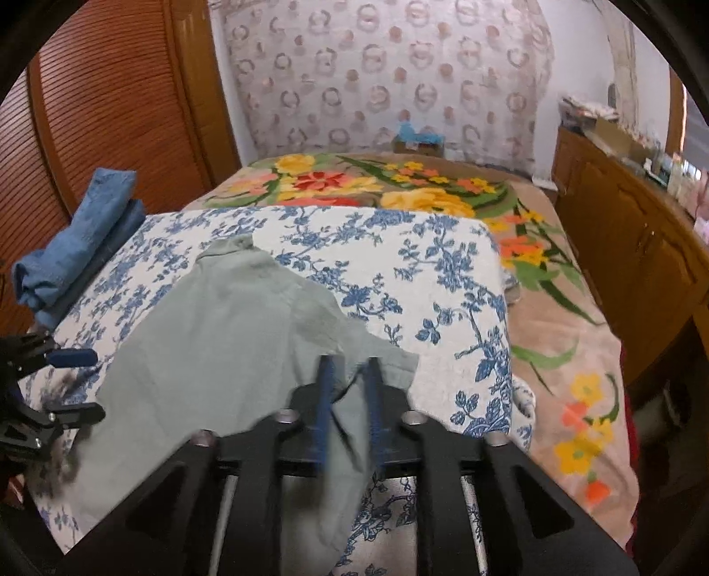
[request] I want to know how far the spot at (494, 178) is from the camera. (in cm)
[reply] Around 97.2 cm.
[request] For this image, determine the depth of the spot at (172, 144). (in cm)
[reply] About 89.6 cm from the camera.
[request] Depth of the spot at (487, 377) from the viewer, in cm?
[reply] The camera is 14.6 cm from the spot at (487, 377).
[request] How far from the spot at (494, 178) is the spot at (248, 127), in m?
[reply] Looks like 1.871 m.
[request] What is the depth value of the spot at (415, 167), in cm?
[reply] The camera is 106.3 cm from the spot at (415, 167).
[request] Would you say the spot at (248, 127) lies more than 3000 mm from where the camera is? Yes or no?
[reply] No.
